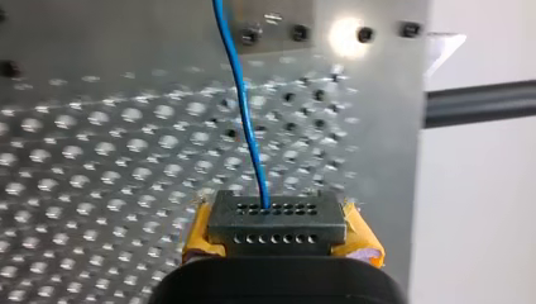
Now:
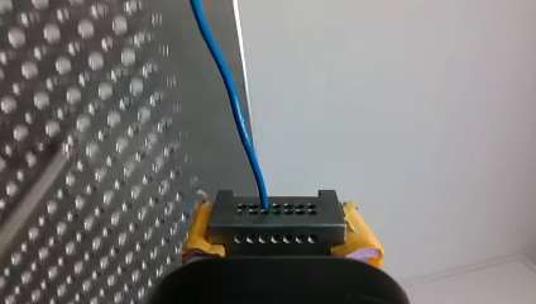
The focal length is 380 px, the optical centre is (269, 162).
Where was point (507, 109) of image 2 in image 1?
out of view
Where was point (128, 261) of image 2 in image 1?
out of view
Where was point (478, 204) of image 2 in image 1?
out of view
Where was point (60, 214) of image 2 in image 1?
out of view
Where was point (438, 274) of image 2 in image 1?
out of view
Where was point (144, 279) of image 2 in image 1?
out of view
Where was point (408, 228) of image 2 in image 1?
out of view
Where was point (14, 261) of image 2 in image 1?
out of view
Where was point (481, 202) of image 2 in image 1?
out of view
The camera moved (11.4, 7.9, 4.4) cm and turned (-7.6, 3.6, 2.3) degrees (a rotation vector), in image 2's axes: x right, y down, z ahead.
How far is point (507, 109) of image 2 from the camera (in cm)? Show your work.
Match in image 1: out of view, so can't triangulate
Depth by eye ~ 112.8 cm
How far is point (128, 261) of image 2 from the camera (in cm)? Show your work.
Match in image 1: out of view, so can't triangulate
Depth by eye ~ 31.3 cm
